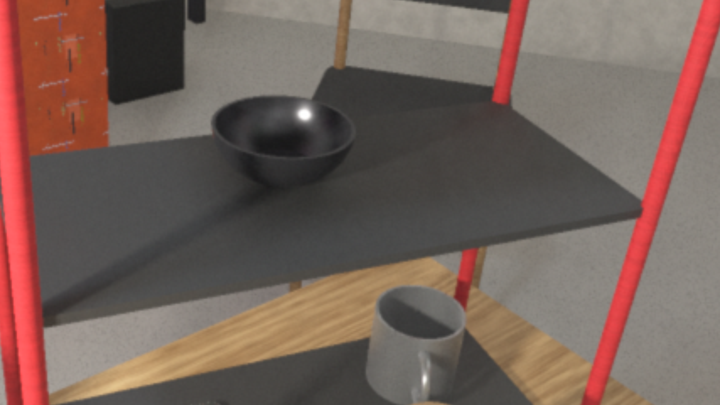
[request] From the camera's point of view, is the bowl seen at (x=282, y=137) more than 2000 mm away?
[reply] No.
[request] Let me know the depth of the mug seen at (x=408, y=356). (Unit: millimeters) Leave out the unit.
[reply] 863
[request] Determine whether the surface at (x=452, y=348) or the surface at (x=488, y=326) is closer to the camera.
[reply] surface at (x=452, y=348)
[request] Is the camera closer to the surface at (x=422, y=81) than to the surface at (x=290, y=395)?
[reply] No.
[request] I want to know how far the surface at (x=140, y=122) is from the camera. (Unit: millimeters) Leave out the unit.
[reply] 2802
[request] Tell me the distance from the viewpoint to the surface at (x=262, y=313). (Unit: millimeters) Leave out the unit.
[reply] 1005
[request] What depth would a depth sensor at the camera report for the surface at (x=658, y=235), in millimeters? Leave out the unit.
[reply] 2544
